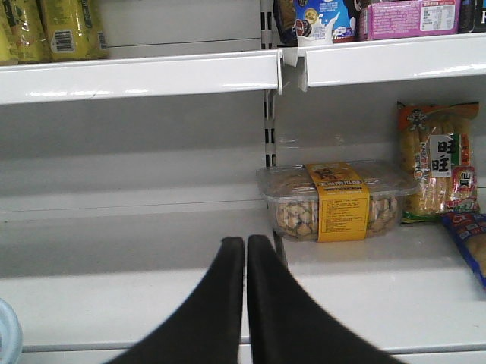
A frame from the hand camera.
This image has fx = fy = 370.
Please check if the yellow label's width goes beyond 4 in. Nope
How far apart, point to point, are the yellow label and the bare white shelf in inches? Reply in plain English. Around 12.0 in, point to point.
